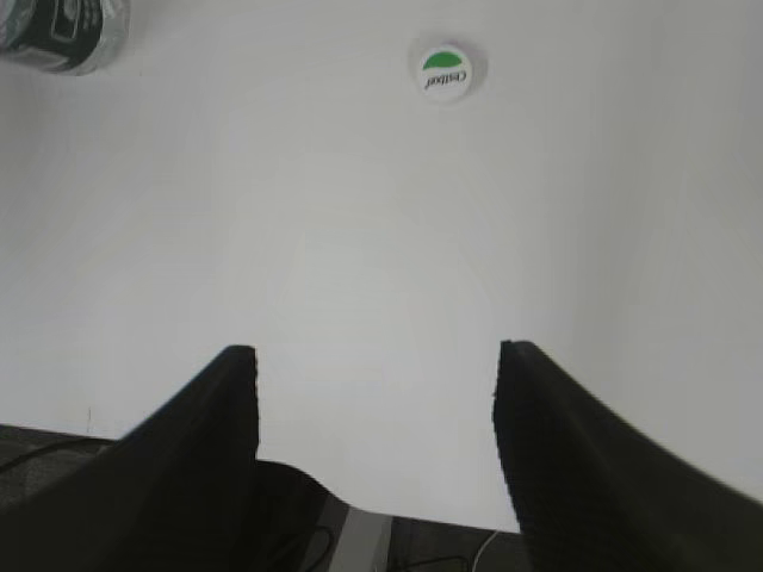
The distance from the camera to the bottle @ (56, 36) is 29.6 cm.
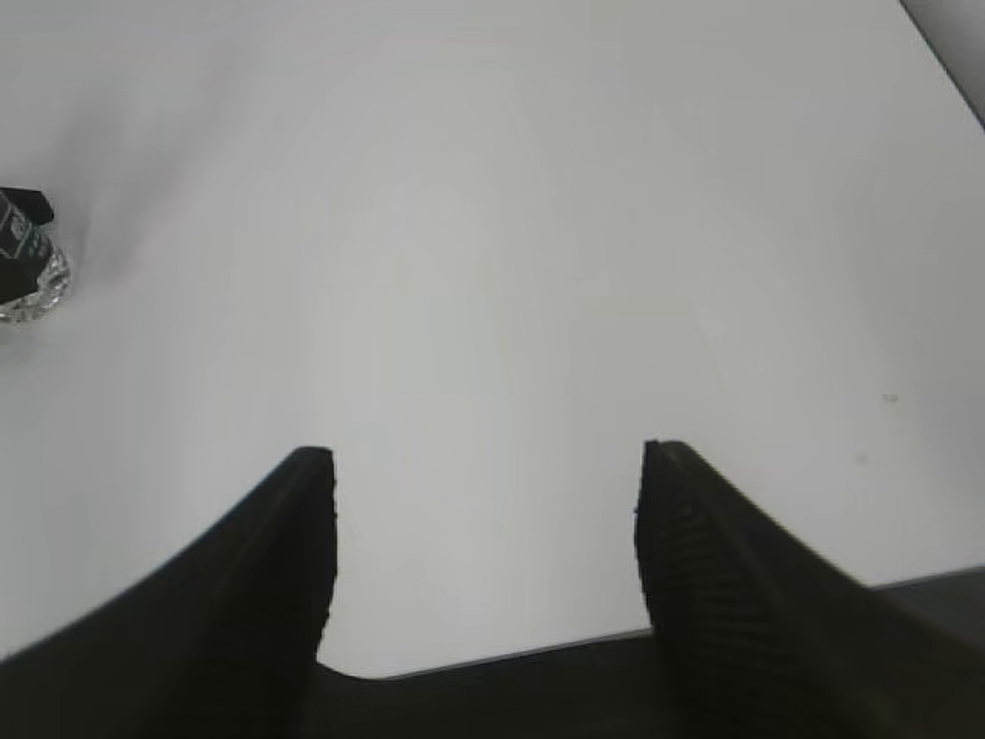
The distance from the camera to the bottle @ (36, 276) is 46.3 cm.
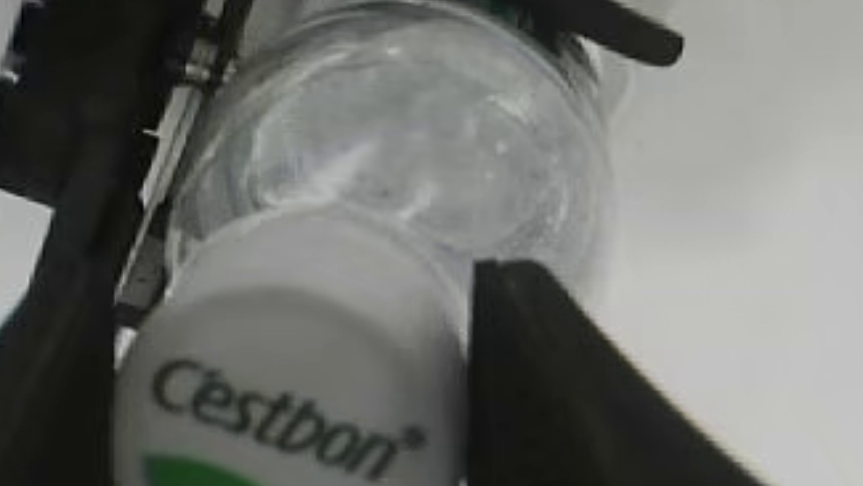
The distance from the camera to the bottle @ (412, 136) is 15.3 cm.
